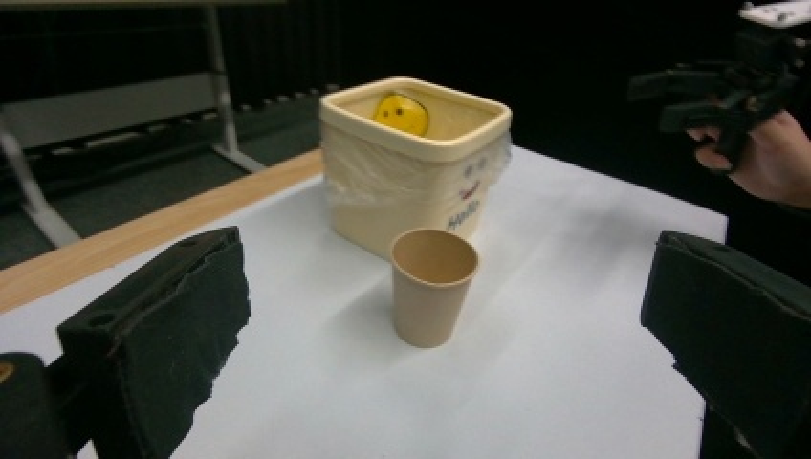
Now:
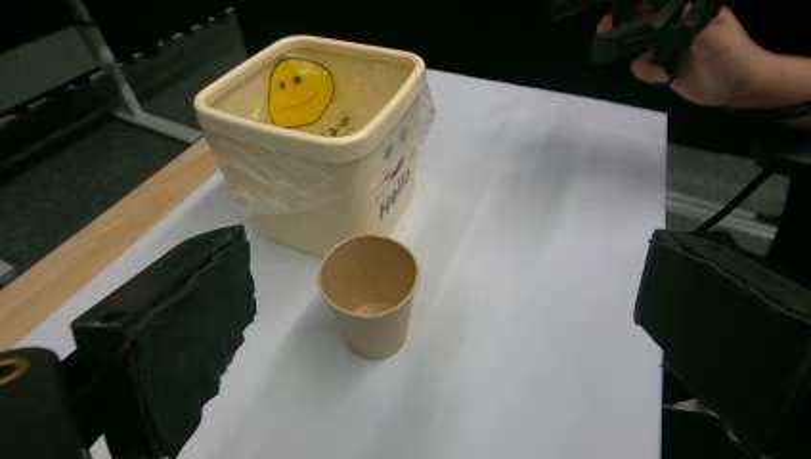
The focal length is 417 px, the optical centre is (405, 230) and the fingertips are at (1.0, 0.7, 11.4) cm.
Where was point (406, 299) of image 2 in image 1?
[465, 279]
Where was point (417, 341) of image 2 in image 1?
[460, 342]
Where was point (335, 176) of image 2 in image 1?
[422, 175]
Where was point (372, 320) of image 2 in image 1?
[429, 289]
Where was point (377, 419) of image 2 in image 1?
[410, 396]
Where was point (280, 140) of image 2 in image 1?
[384, 135]
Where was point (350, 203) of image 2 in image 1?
[427, 204]
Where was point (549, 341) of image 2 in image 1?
[587, 369]
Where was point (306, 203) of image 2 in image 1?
[390, 198]
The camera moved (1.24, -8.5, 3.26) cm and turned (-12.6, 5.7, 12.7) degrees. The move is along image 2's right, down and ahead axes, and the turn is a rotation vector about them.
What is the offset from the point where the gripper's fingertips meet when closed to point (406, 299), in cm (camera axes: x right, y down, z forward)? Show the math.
Match in image 1: (465, 279)
Lens distortion: small
With the camera's turn undone = (465, 279) rotated by (12.6, -5.7, -12.7) degrees = (422, 178)
Shift in y = 178 - 299 = -121 px
Pixels from centre = 178 - 230 = -52 px
Depth = (focal length * move down - pixels from centre * move ahead) / shift = (417 * (-8.5) - (-52) * 3.26) / (-121) = (-3544.5 - (-169.52)) / (-121) = -3374.98 / (-121) = 27.9 cm
Right of the camera = (x - centre x) * depth / focal length = (406 - 405) * 27.9 / 417 = 0.1 cm
Down from the camera = (y - centre y) * depth / focal length = (299 - 230) * 27.9 / 417 = 4.6 cm
From the fingertips = (right, down, depth) - fingertips = (0.1, 4.6, 27.9) - (1.0, 0.7, 11.4) = (-0.9, 3.9, 16.5) cm
Is that point where the fingertips would close? no
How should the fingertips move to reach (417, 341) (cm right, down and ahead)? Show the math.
Match in image 1: (460, 342)
Lens distortion: small
With the camera's turn undone = (460, 342) rotated by (12.6, -5.7, -12.7) degrees = (430, 238)
Shift in y = 238 - 341 = -103 px
Pixels from centre = 238 - 230 = 8 px
Depth = (focal length * move down - pixels from centre * move ahead) / shift = (417 * (-8.5) - 8 * 3.26) / (-103) = (-3544.5 - 26.08) / (-103) = -3570.58 / (-103) = 34.7 cm
Right of the camera = (x - centre x) * depth / focal length = (417 - 405) * 34.7 / 417 = 1.0 cm
Down from the camera = (y - centre y) * depth / focal length = (341 - 230) * 34.7 / 417 = 9.2 cm
From the fingertips = (right, down, depth) - fingertips = (1.0, 9.2, 34.7) - (1.0, 0.7, 11.4) = (0.0, 8.5, 23.3) cm
Is that point where the fingertips would close? no
